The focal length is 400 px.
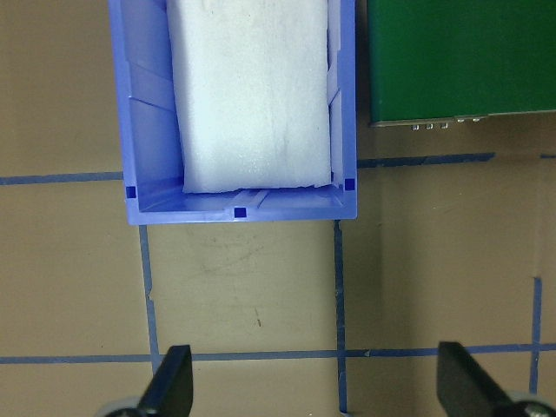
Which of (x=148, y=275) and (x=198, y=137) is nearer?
(x=198, y=137)

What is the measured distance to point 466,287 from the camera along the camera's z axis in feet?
1.608

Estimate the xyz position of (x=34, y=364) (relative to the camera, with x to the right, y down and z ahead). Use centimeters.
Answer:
(-32.5, 20.4, 53.1)

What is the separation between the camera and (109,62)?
18.55 inches

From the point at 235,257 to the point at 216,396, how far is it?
189mm

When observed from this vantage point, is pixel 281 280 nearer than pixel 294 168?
No

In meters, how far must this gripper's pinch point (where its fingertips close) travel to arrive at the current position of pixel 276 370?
0.386

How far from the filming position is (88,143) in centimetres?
48.6

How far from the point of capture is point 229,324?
510mm

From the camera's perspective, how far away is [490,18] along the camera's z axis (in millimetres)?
380

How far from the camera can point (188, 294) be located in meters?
0.507

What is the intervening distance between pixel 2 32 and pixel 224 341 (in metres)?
0.459

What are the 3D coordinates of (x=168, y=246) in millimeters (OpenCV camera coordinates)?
(-138, 45, 499)

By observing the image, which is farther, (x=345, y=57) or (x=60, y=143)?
(x=60, y=143)

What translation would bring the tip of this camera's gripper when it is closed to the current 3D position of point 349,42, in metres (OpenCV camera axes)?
(0.044, -0.193, 0.165)

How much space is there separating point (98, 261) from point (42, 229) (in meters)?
0.081

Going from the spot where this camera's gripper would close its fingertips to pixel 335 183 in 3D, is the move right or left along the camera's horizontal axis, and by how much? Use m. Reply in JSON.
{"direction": "right", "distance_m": 0.044}

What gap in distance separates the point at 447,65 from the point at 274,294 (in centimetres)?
31.8

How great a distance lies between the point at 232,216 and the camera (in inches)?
13.64

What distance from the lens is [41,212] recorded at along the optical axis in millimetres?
500

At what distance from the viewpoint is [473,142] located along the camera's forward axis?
18.34 inches

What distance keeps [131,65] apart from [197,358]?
14.19 inches

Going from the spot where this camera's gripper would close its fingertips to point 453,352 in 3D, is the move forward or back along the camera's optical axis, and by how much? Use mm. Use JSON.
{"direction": "back", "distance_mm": 26}

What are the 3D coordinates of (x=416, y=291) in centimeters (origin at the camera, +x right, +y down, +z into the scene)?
(16.7, 10.0, 49.4)

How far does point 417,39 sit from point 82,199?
1.374ft

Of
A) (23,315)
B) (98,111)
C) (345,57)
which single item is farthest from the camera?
(23,315)

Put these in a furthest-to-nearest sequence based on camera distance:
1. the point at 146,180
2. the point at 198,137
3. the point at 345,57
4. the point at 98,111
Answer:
the point at 98,111, the point at 198,137, the point at 146,180, the point at 345,57
